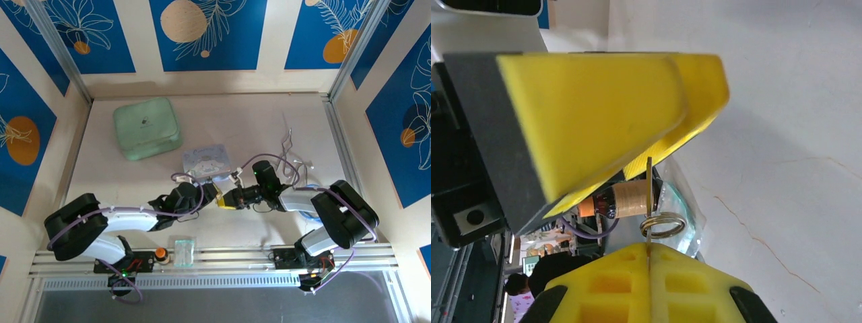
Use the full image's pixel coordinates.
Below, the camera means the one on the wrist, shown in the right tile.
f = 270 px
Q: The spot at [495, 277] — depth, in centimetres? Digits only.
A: 363.5
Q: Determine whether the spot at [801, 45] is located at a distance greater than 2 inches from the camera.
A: Yes
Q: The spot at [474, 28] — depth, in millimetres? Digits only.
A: 111
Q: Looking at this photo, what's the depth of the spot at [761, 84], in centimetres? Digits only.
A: 15.6
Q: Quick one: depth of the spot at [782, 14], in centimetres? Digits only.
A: 13.8
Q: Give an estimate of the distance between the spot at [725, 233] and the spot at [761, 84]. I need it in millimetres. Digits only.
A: 111
